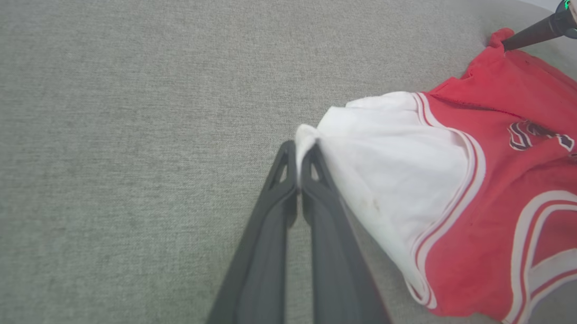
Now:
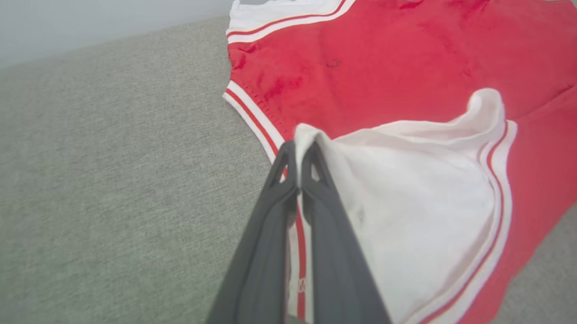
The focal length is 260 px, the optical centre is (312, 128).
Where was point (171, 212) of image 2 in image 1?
[196, 13]
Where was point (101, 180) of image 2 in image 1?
out of view
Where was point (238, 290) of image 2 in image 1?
on the gripper
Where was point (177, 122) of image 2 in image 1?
out of view
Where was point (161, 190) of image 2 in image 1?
[193, 1]
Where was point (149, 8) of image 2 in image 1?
out of view
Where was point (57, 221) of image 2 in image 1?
out of view
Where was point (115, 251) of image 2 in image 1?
[152, 17]
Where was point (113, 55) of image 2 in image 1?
out of view
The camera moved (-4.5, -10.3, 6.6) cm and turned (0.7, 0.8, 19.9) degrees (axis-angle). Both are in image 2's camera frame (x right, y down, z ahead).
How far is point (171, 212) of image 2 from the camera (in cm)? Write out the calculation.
In image 1: (196, 13)
Lens distortion: small
With the camera's turn undone = (196, 13) rotated by (-0.7, -0.8, -19.9) degrees = (160, 63)
Shift in y = 63 - 212 = -149 px
Pixels from centre = 63 - 128 = -65 px
Depth = (focal length × move down - pixels from centre × move ahead) / shift = (260 × (-10.3) - (-65) × 6.6) / (-149) = (-2678 - (-429)) / (-149) = -2249 / (-149) = 15.1 cm
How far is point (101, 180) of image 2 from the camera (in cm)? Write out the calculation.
In image 1: out of view, so can't triangulate
Depth by eye ≈ 15.9 cm
